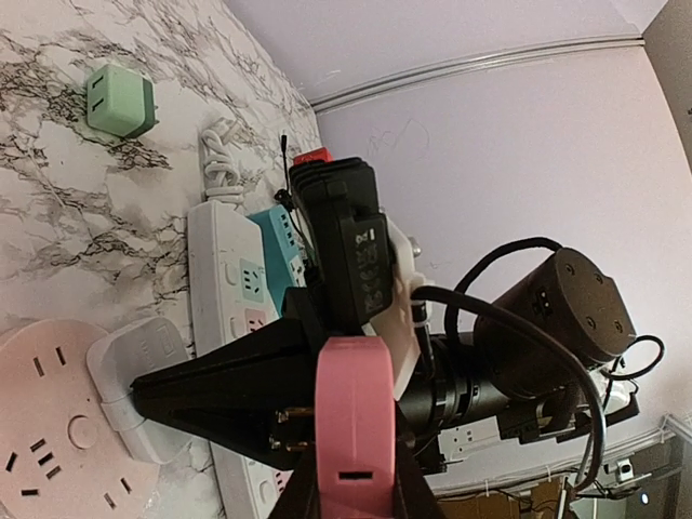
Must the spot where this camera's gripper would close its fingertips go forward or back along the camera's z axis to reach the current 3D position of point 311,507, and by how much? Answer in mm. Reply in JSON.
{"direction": "back", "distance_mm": 27}

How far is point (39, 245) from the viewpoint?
5.46 inches

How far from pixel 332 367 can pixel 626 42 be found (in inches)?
44.93

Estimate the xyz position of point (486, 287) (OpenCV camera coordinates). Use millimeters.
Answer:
(294, 45, 772)

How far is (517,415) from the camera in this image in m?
0.200

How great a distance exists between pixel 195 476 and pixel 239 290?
0.144 metres

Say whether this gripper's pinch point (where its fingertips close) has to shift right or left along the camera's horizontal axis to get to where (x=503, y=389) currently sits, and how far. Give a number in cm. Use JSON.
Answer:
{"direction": "right", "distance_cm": 7.2}

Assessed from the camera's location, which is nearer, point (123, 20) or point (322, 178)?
point (322, 178)

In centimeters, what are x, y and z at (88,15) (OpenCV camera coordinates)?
(-19.6, -18.6, 17.6)

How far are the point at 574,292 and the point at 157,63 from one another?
35.5 centimetres

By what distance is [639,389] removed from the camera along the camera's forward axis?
703 millimetres

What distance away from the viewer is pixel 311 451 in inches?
3.32

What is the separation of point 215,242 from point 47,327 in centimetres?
15.5

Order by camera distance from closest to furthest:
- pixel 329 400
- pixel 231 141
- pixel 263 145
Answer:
pixel 329 400 → pixel 231 141 → pixel 263 145

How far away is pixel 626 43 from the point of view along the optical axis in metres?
0.668

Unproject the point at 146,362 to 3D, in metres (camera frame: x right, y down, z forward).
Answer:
(-0.095, 0.044, 0.147)

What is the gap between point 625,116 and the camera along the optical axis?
691mm

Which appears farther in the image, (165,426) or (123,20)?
(123,20)

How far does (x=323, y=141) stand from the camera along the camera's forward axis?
865 mm

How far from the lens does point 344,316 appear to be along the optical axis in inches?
4.74

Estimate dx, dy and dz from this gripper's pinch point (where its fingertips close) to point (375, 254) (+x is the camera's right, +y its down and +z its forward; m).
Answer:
(0.006, -0.057, 0.015)

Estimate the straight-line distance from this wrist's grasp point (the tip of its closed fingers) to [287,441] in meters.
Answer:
0.066

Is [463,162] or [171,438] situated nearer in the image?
[171,438]

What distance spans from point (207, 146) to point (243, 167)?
7.5 cm

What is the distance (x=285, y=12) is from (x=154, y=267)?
0.507 meters

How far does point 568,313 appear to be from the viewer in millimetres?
128

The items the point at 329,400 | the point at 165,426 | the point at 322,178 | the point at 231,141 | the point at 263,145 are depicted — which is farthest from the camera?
the point at 263,145
